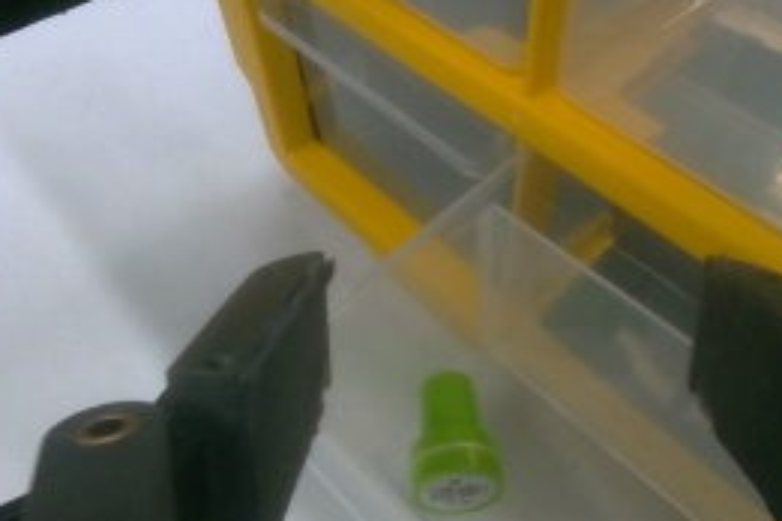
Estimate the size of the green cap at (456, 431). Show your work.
Real span ~ 4.2 cm
Edges: (456, 372), (456, 513)
Apparent span = 513 - 372 = 141 px
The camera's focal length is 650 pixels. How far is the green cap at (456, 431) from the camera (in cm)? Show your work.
Distance = focal length * real span / apparent span = 650 * 4.2 / 141 = 19.4 cm
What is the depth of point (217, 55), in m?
0.36
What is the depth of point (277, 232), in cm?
28.7
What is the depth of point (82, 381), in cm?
24.4
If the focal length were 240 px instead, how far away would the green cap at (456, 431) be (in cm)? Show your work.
Distance = focal length * real span / apparent span = 240 * 4.2 / 141 = 7.1 cm
